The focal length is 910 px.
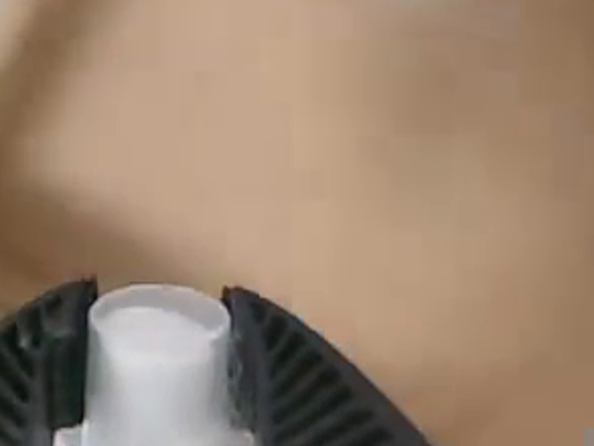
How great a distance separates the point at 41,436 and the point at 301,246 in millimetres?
138

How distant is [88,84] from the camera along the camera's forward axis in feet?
0.733

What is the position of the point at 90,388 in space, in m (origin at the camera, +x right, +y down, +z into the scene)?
(-0.028, 0.023, 0.124)

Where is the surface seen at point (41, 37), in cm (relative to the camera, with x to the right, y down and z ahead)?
(-6.3, -4.6, 21.8)

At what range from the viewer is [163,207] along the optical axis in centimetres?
23.2

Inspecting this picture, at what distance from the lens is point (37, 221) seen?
9.01 inches

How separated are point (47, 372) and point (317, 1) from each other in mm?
139

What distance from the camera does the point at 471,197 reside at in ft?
0.782

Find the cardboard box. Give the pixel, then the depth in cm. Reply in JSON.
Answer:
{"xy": [398, 169], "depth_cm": 23.6}

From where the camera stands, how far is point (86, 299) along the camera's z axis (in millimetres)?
131

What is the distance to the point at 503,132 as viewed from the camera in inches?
9.27

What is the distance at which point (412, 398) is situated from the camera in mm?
247

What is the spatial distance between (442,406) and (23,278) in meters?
0.114

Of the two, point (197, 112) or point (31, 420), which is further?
point (197, 112)

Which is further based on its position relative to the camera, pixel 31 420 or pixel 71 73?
pixel 71 73

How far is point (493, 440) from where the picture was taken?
0.796ft

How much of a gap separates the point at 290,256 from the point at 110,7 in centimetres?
7.8
